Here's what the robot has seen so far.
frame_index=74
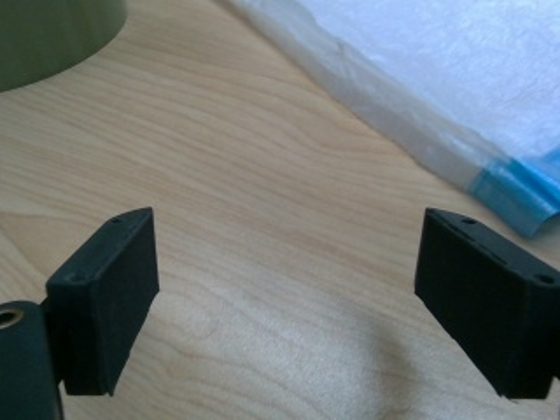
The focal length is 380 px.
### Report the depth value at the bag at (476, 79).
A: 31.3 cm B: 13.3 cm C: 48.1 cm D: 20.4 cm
D

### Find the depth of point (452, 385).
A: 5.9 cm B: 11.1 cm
B

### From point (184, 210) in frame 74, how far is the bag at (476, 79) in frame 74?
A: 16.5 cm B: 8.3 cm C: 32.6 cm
A

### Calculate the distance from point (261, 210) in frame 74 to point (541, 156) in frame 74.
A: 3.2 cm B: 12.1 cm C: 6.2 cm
B

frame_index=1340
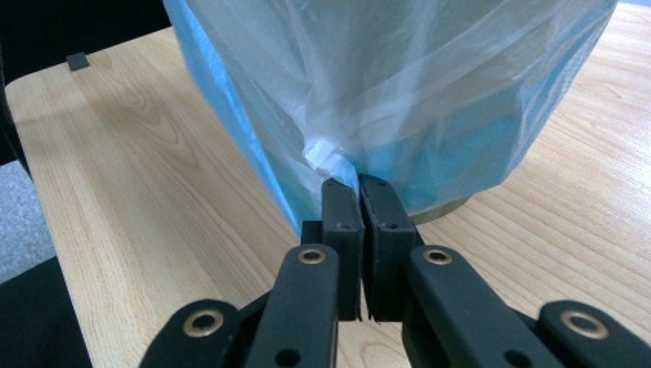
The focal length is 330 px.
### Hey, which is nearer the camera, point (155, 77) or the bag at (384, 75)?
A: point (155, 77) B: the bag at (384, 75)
B

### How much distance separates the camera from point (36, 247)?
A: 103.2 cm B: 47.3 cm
A

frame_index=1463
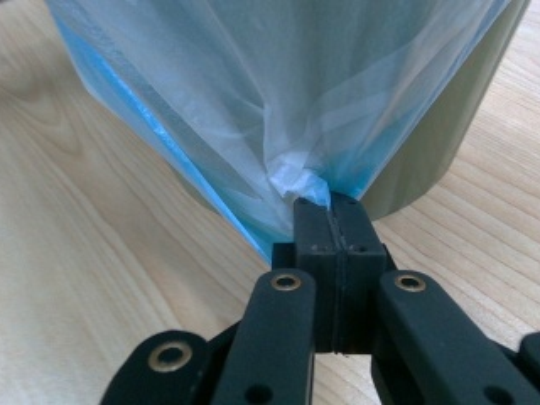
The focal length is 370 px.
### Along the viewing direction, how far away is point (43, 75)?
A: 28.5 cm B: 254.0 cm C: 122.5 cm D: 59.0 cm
A

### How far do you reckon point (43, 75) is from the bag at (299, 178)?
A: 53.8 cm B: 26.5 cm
B

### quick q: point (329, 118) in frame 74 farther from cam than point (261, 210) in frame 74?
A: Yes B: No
A

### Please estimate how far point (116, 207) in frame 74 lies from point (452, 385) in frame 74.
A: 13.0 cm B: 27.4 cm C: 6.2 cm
A

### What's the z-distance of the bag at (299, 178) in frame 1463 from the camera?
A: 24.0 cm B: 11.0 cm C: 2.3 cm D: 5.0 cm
B

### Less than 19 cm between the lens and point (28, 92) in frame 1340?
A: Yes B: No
B

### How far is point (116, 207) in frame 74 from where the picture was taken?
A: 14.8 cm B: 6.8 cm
A

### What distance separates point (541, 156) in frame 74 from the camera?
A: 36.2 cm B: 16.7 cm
B

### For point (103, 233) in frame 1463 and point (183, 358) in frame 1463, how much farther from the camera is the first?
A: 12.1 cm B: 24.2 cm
A

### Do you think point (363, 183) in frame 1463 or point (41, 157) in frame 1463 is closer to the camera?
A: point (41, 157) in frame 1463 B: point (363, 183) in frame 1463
B

